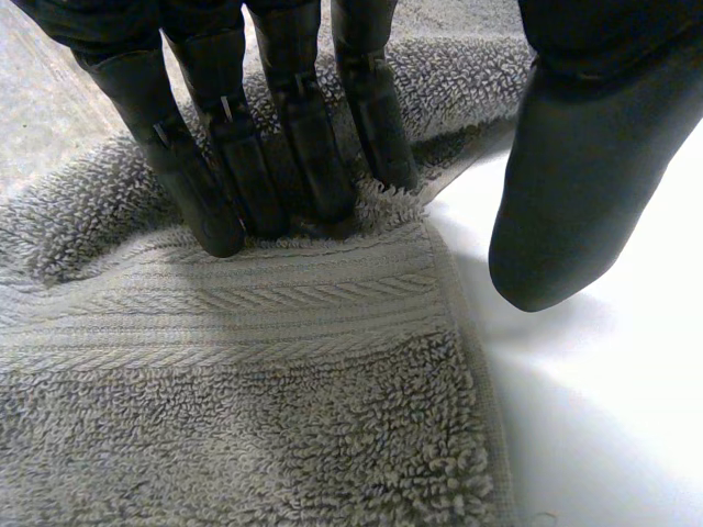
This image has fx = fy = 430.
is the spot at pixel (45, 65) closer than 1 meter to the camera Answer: yep
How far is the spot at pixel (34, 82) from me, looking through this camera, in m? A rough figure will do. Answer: about 0.53 meters
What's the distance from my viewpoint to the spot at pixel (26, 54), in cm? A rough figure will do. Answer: about 52 centimeters
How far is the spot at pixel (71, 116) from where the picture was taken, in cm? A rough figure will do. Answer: about 56 centimeters
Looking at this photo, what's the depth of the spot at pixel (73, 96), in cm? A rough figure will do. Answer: about 56 centimeters
